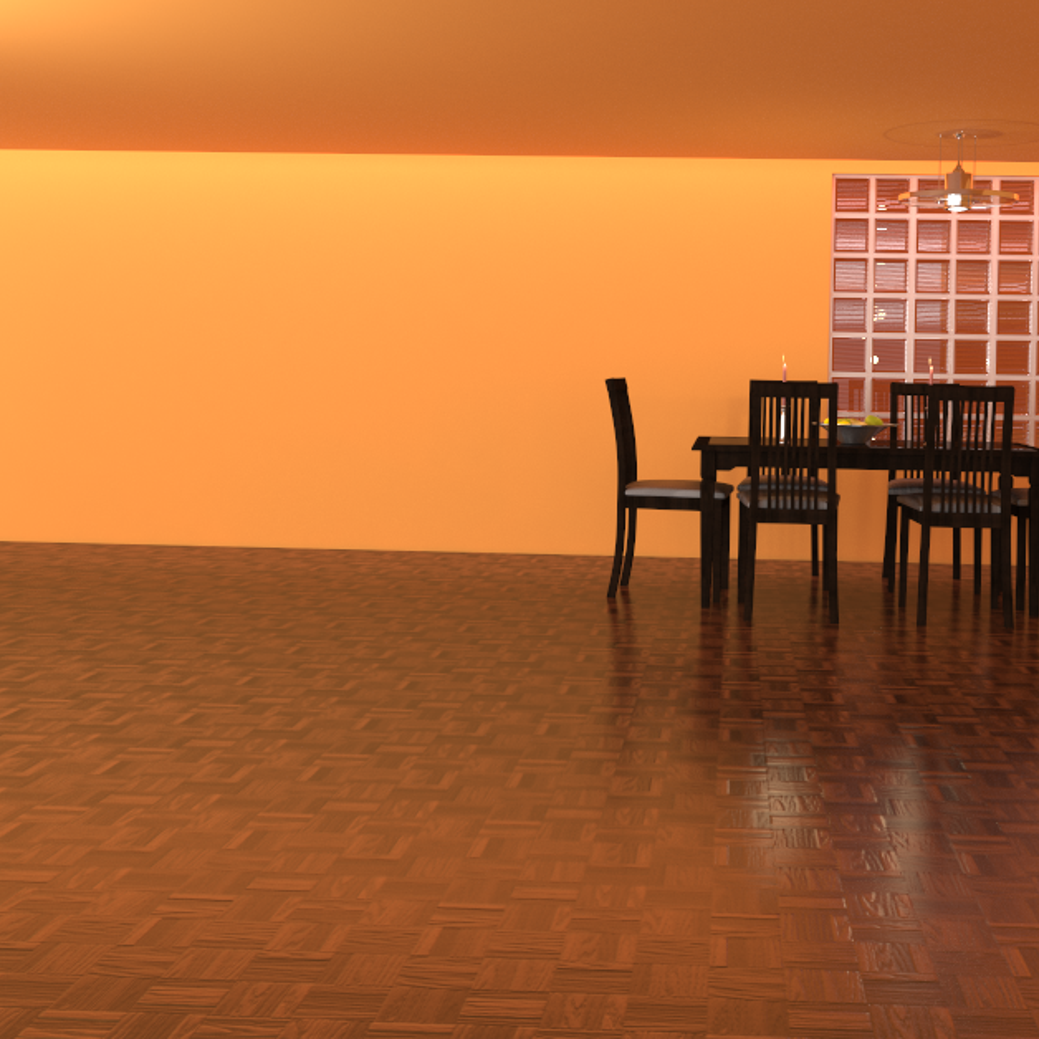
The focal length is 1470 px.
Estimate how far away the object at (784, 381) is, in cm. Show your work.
Edges: (785, 353), (785, 428)
True size ≈ 27.2 cm
Apparent size = 428 - 353 = 75 px
Depth = focal length * true size / apparent size = 1470 * 27.2 / 75 = 533.1 cm
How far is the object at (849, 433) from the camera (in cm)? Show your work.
Edges: (818, 431), (886, 431)
True size ≈ 25.2 cm
Apparent size = 886 - 818 = 68 px
Depth = focal length * true size / apparent size = 1470 * 25.2 / 68 = 544.8 cm
